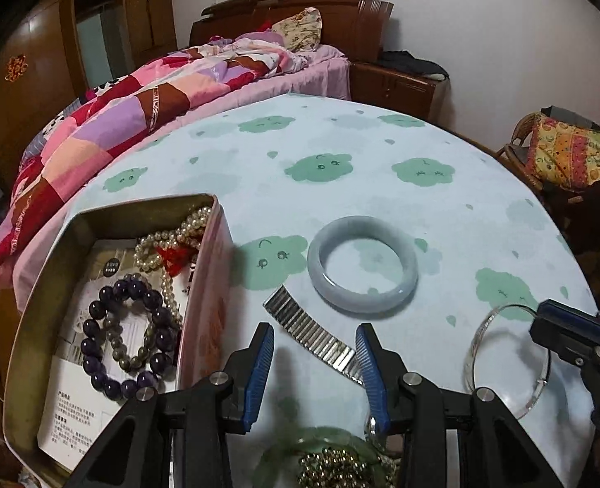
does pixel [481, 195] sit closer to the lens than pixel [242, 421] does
no

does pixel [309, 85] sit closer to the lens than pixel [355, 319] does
no

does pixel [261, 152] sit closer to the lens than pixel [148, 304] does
no

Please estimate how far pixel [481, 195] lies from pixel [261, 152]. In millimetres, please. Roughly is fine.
about 233mm

